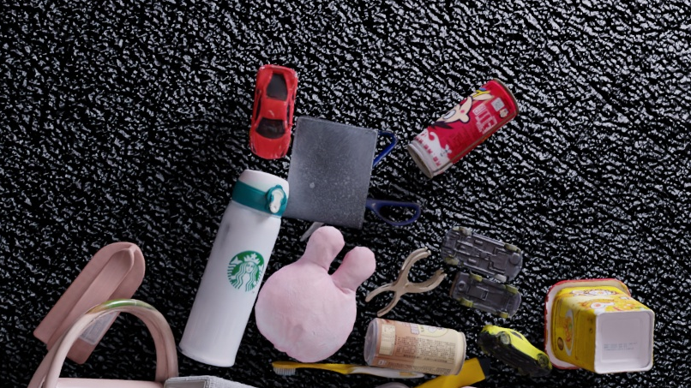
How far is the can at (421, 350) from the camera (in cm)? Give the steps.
Edges: (364, 340), (465, 355)
Physical span across the line of sight ≈ 12.5 cm
Span in pixels = √((465 − 364)² + (355 − 340)²) = 102 px
Focal length ≈ 790 px
Distance from the camera = focal length × physical span / span in pixels = 790 × 12.5 / 102 = 96.8 cm
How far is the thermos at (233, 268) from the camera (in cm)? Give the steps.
Edges: (267, 173), (203, 363)
Physical span across the line of sight ≈ 23.1 cm
Span in pixels = √((267 − 203)² + (363 − 173)²) = 200 px
Distance from the camera = focal length × physical span / span in pixels = 790 × 23.1 / 200 = 91.2 cm
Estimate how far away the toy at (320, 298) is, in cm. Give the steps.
Edges: (341, 233), (275, 348)
Physical span across the line of sight ≈ 15.8 cm
Span in pixels = √((341 − 275)² + (348 − 233)²) = 133 px
Distance from the camera = focal length × physical span / span in pixels = 790 × 15.8 / 133 = 93.8 cm
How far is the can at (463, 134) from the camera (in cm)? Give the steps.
Edges: (416, 164), (510, 92)
Physical span across the line of sight ≈ 14.2 cm
Span in pixels = √((510 − 416)² + (164 − 92)²) = 118 px
Distance from the camera = focal length × physical span / span in pixels = 790 × 14.2 / 118 = 95.1 cm
